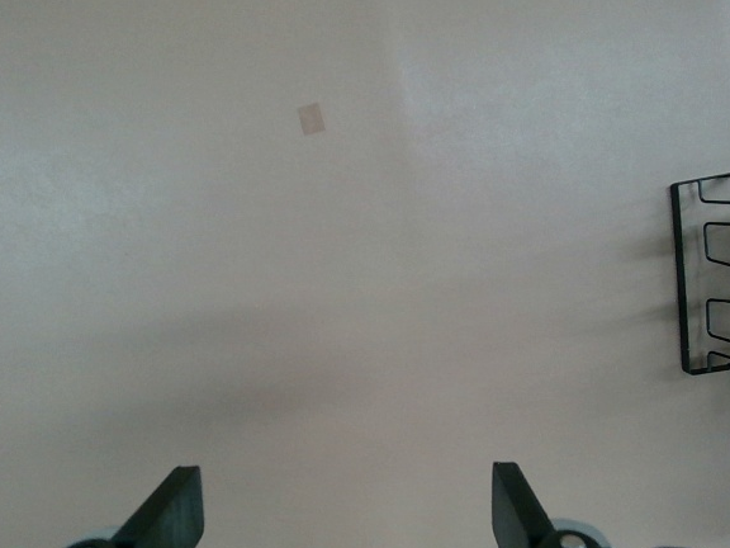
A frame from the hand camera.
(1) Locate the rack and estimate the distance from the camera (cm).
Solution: (728, 274), 55 cm
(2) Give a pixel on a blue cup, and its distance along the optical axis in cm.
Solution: No blue cup in view.
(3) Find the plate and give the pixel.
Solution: Not visible.
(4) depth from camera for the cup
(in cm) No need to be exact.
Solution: No cup in view.
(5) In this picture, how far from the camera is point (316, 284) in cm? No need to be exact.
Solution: 55
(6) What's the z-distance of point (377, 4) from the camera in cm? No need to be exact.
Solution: 52
